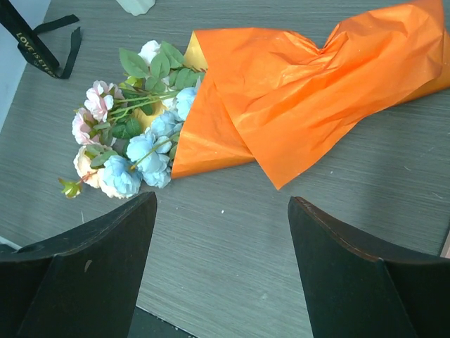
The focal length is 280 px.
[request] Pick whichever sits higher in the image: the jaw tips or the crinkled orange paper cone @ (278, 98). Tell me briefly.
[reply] The crinkled orange paper cone @ (278, 98) is higher in the image.
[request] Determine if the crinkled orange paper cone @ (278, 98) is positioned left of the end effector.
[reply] no
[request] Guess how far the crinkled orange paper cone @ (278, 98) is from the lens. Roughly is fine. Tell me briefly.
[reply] Roughly 373 mm from the viewpoint.
